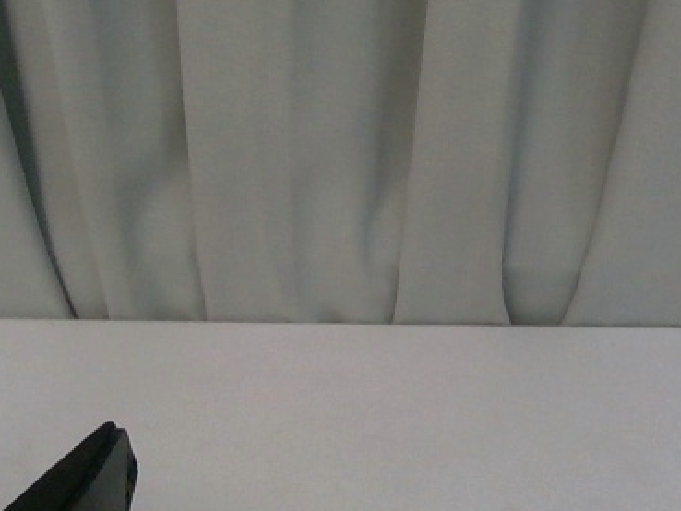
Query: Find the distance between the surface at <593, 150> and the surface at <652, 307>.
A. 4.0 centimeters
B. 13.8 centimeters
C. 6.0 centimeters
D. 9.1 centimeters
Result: B
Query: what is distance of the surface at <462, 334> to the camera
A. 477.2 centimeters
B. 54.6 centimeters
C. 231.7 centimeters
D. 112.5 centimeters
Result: B
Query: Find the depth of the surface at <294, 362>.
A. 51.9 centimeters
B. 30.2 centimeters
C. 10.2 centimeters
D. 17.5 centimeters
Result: A
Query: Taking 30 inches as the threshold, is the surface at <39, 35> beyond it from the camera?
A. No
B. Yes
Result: A
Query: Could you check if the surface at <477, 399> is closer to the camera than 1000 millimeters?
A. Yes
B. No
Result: A
